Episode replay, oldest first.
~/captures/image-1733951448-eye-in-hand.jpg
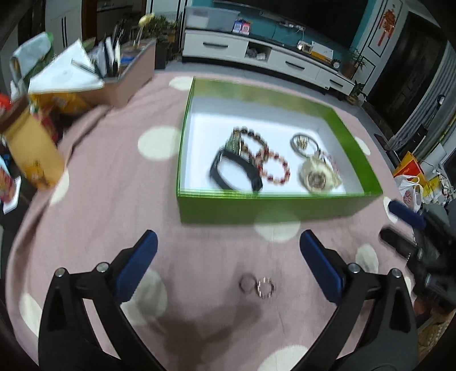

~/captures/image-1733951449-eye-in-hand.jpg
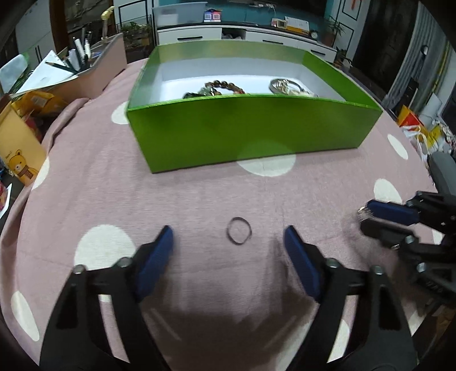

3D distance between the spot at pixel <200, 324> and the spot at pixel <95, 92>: 399 millimetres
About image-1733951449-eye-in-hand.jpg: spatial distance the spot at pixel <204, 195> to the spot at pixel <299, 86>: 295 millimetres
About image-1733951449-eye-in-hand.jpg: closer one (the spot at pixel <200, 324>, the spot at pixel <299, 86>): The spot at pixel <200, 324>
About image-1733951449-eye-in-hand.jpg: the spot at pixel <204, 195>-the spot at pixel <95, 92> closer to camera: The spot at pixel <204, 195>
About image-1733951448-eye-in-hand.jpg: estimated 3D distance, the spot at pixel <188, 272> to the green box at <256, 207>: 98 millimetres
